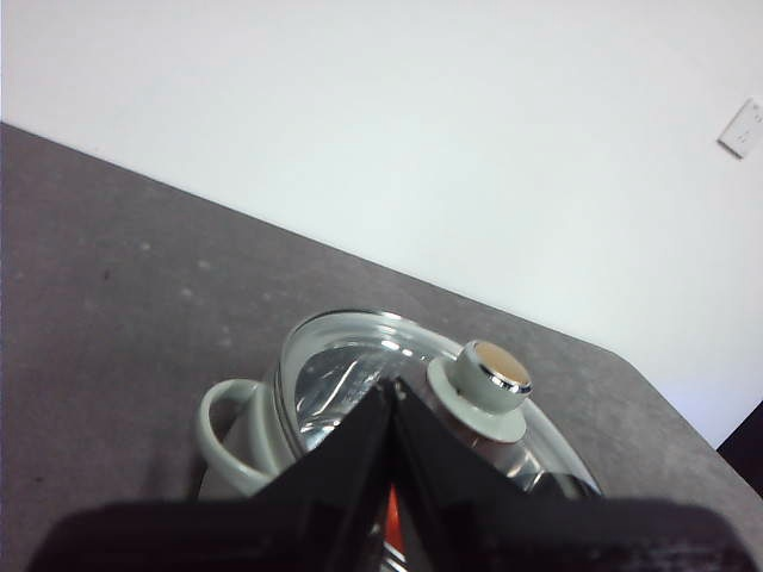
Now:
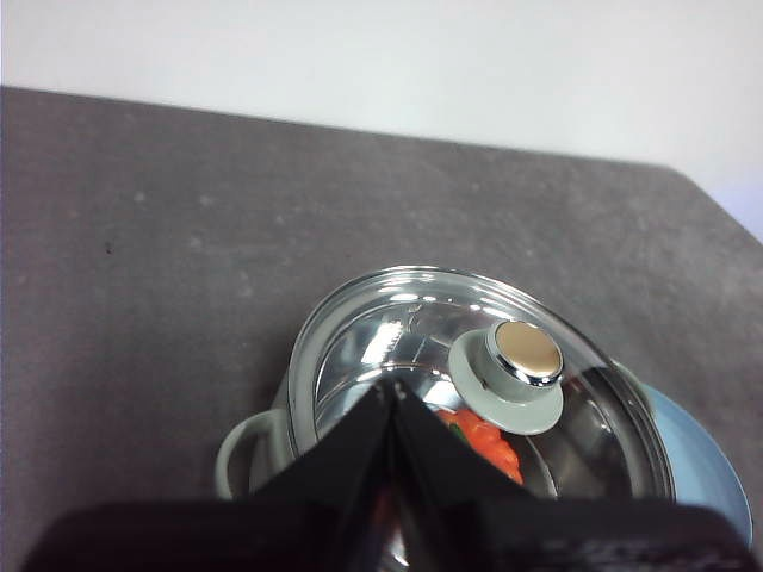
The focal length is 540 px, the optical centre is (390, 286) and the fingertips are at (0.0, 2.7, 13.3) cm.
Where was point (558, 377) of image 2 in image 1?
[526, 391]
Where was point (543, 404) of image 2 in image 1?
[508, 420]
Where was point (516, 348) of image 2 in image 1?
[492, 361]
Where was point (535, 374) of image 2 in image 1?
[508, 381]
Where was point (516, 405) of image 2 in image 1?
[487, 415]
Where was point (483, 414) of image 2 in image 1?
[462, 417]
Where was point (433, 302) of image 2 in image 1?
[408, 356]
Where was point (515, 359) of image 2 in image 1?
[491, 366]
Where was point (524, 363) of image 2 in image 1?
[498, 370]
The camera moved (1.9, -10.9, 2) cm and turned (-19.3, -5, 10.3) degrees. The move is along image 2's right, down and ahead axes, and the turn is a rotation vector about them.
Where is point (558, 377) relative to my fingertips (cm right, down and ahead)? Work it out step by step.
Same point in image 1: (526, 391)
Lens distortion: small
Without the rotation = (526, 391) rotated by (19.3, 5, -10.3) degrees = (578, 177)
Parallax in y = 177 - 377 = -200 px
Pixels from centre = 177 - 286 = -109 px
Depth = (focal length × move down - pixels from centre × move ahead) / parallax = (540 × (-10.9) - (-109) × 2) / (-200) = (-5886 - (-218)) / (-200) = -5668 / (-200) = 28.3 cm
Right of the camera = (x - centre x) × depth / focal length = (558 - 390) × 28.3 / 540 = 8.8 cm
Down from the camera = (y - centre y) × depth / focal length = (377 - 286) × 28.3 / 540 = 4.8 cm
From the fingertips = (right, down, depth) - fingertips = (8.8, 4.8, 28.3) - (0.0, 2.7, 13.3) = (8.8, 2.1, 15.0) cm
If I closed now, would that point be between the fingertips? no
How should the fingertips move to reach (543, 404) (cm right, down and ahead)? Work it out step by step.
Same point in image 1: (508, 420)
Lens distortion: small
Without the rotation = (508, 420) rotated by (19.3, 5, -10.3) degrees = (562, 210)
Parallax in y = 210 - 404 = -194 px
Pixels from centre = 210 - 286 = -76 px
Depth = (focal length × move down - pixels from centre × move ahead) / parallax = (540 × (-10.9) - (-76) × 2) / (-194) = (-5886 - (-152)) / (-194) = -5734 / (-194) = 29.6 cm
Right of the camera = (x - centre x) × depth / focal length = (543 - 390) × 29.6 / 540 = 8.4 cm
Down from the camera = (y - centre y) × depth / focal length = (404 - 286) × 29.6 / 540 = 6.5 cm
From the fingertips = (right, down, depth) - fingertips = (8.4, 6.5, 29.6) - (0.0, 2.7, 13.3) = (8.4, 3.8, 16.3) cm
If I closed now, would that point be between the fingertips? no
